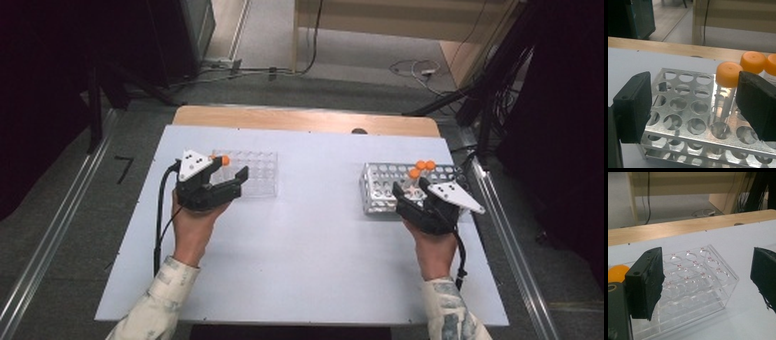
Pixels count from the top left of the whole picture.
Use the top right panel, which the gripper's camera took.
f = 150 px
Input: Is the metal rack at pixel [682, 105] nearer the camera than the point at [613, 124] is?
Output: Nope.
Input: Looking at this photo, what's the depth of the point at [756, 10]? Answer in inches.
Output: Around 50.5 in.
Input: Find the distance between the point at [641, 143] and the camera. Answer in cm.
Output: Around 16.2 cm.
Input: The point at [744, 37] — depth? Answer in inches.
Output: Around 82.7 in.
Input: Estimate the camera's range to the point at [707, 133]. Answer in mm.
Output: Around 142 mm.
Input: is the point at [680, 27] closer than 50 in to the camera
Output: Nope.
